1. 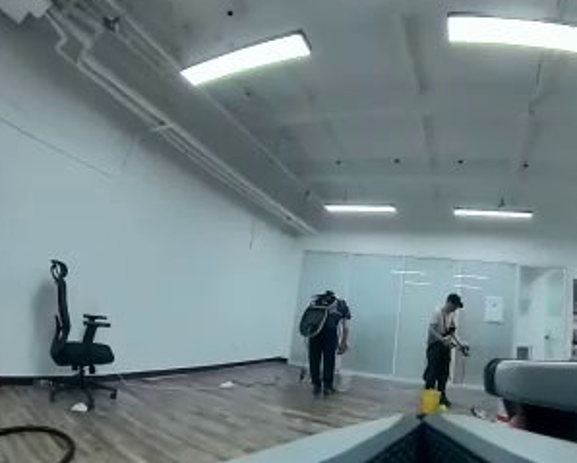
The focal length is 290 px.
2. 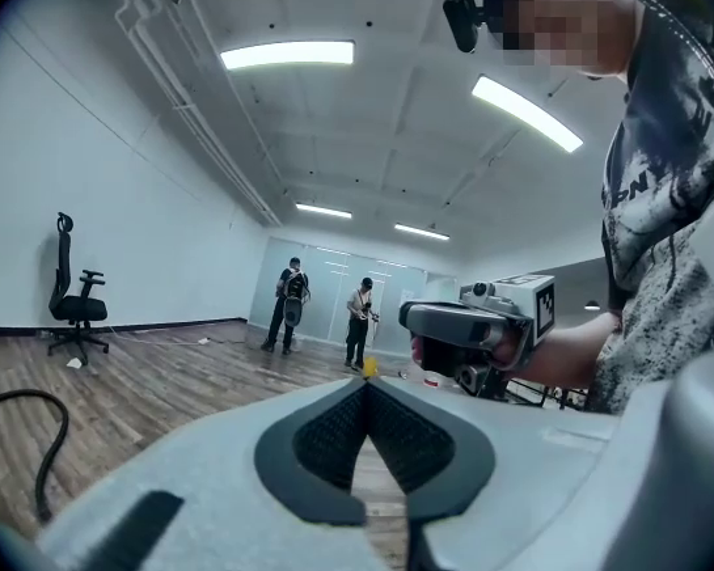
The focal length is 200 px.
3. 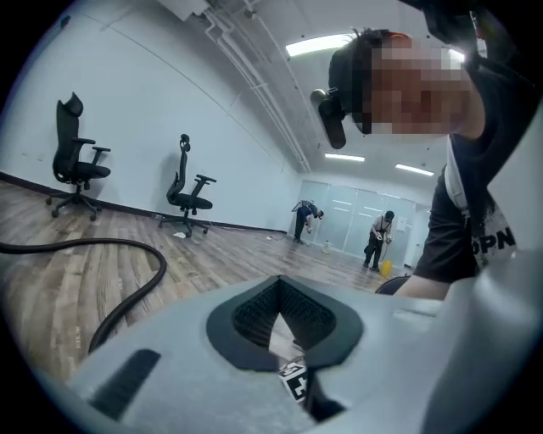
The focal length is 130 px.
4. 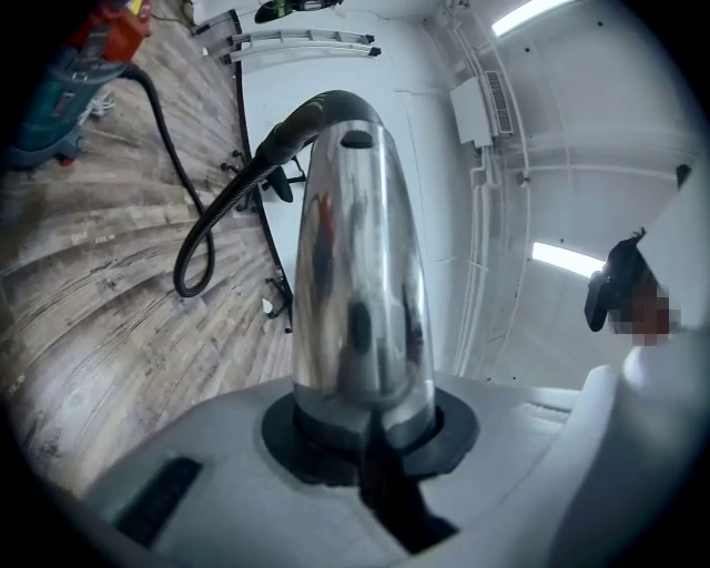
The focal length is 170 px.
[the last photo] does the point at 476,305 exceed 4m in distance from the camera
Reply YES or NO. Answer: NO
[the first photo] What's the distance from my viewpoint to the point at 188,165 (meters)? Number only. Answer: 4.36
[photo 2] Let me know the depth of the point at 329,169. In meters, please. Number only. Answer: 3.81
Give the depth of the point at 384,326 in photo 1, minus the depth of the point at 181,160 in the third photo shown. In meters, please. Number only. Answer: 3.72
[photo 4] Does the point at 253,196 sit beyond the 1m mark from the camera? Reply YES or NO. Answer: YES
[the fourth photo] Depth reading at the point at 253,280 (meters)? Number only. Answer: 1.36
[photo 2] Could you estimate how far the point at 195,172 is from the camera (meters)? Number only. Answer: 2.39
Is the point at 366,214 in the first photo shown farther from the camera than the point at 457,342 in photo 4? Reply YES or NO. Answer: YES
